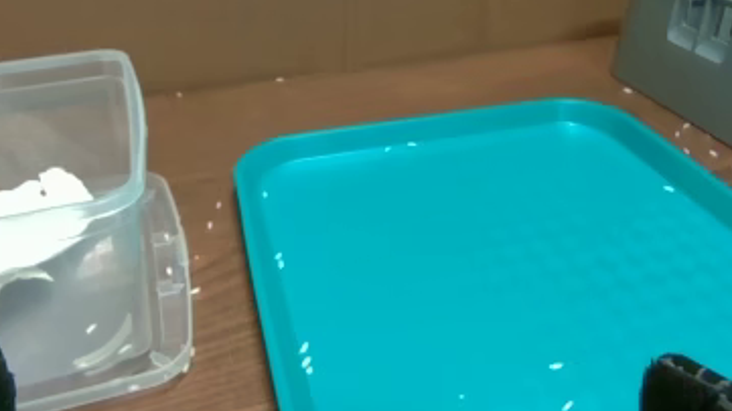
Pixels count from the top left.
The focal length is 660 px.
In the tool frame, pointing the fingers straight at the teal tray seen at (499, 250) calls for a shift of 101 millimetres to the right and 154 millimetres down.
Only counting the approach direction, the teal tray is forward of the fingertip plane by 253 millimetres.
